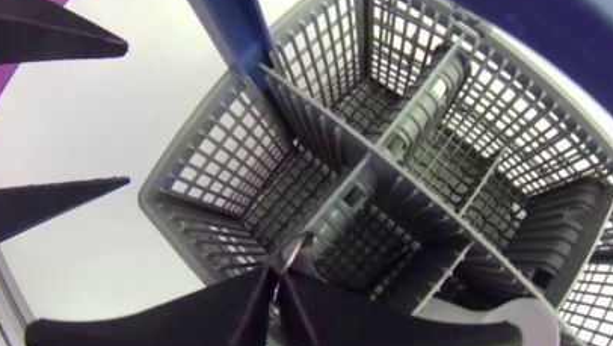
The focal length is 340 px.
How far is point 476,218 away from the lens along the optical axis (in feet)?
0.655

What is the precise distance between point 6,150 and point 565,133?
518 mm

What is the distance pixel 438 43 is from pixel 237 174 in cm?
12.8

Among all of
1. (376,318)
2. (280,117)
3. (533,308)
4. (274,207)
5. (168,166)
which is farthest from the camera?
(274,207)

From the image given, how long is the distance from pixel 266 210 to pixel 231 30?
0.490ft

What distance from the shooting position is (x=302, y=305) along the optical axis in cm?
7.3

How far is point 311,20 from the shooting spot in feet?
0.473

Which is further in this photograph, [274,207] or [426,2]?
[274,207]

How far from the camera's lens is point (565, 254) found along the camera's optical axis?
11.9 cm

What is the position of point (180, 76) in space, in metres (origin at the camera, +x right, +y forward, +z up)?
(-0.108, 0.277, 0.085)

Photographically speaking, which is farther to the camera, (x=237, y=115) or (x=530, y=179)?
(x=530, y=179)

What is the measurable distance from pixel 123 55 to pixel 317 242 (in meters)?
0.111

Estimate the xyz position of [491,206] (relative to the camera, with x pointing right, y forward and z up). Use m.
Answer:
(0.120, 0.198, -0.020)

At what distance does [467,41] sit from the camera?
0.135 metres

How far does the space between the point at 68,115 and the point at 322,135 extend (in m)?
0.291

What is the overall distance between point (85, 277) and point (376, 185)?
26.4cm

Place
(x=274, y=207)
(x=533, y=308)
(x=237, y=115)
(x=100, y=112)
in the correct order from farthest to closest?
(x=100, y=112) → (x=274, y=207) → (x=237, y=115) → (x=533, y=308)

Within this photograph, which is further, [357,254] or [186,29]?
[186,29]

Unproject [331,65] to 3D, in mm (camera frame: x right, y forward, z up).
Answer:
(15, 189, 61)

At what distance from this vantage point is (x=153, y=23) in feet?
0.979

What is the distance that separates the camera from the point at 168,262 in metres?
0.242

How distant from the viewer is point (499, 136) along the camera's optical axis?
176 mm

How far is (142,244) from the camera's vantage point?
248 mm
